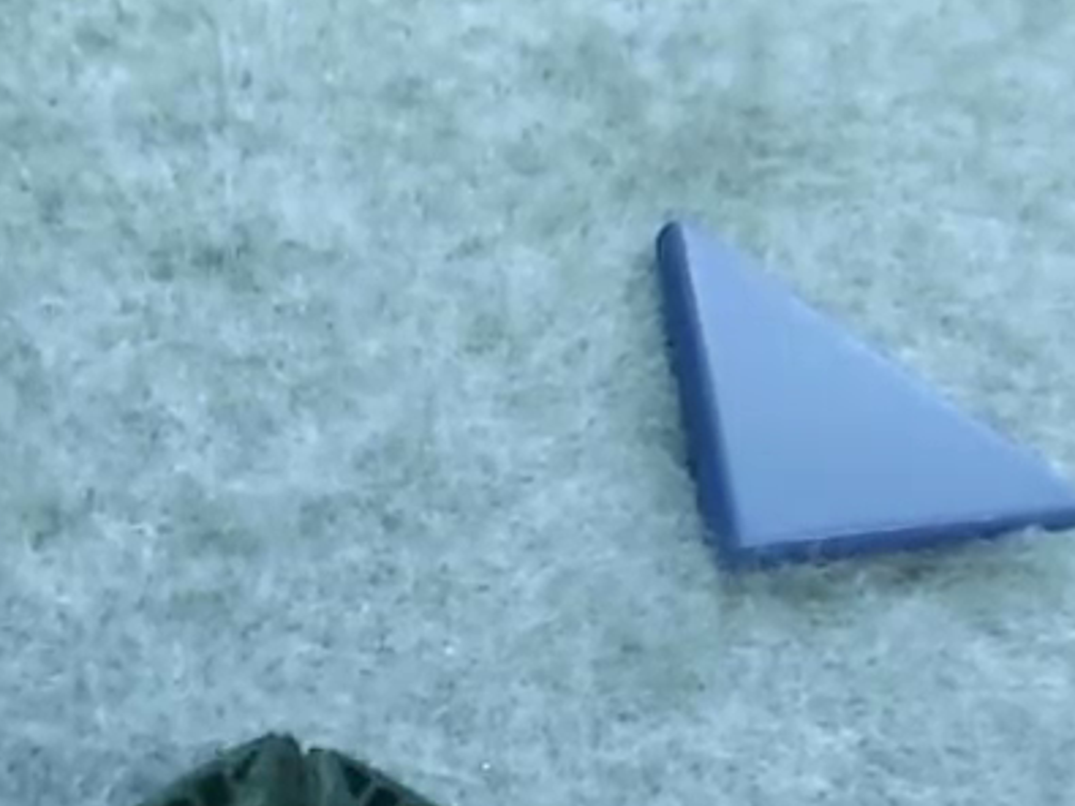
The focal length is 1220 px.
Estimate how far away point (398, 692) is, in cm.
15.0
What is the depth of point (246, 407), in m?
0.159
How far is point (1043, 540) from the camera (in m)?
0.161
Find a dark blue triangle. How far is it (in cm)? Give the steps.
Location: (812, 420)
Opposite edges: (747, 566), (885, 361)
Apparent size = sqrt((885 - 747)**2 + (566 - 361)**2) = 247 px
Physical size ~ 3.3 cm
Distance = focal length * physical size / apparent size = 1220 * 3.3 / 247 = 16.3 cm
